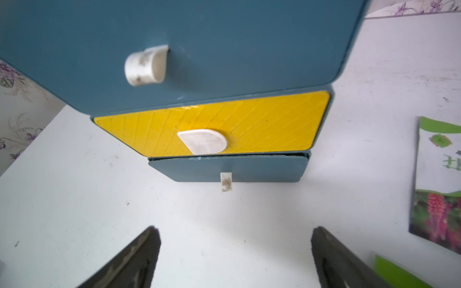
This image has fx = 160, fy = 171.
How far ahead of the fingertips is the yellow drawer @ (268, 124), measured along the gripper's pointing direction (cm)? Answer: Roughly 5.2 cm
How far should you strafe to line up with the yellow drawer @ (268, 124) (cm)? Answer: 2.6 cm right
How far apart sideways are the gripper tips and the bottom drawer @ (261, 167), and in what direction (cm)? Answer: 3.3 cm right
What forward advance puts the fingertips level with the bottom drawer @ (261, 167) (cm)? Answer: Roughly 8.9 cm
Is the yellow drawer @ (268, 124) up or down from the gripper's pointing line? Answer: Up
